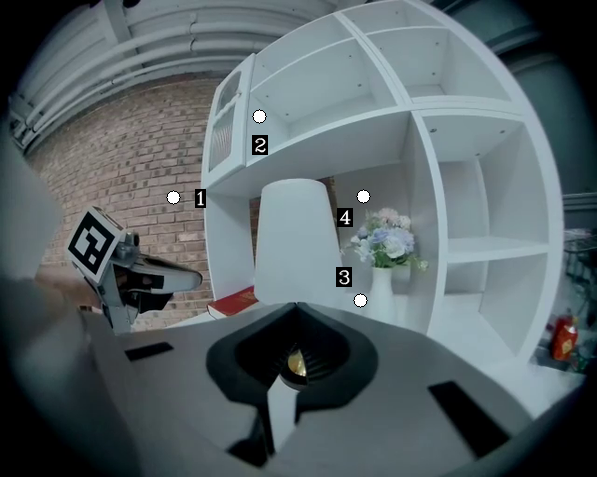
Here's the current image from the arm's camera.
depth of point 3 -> 43.2 cm
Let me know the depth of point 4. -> 81.5 cm
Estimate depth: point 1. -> 64.9 cm
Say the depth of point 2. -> 39.8 cm
